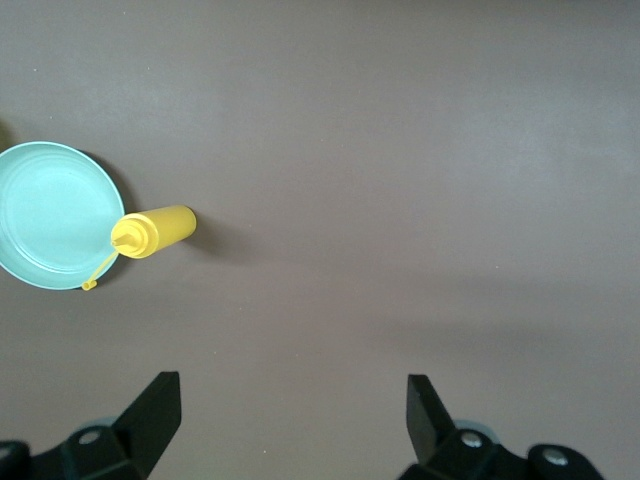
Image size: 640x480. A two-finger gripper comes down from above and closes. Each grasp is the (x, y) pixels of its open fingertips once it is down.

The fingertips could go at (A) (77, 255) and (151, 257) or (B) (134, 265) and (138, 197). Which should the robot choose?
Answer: B

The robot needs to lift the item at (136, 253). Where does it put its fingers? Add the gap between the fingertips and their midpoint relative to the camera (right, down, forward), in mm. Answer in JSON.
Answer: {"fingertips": [[131, 203], [155, 263]], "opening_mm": 69, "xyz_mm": [-193, -9, 416]}

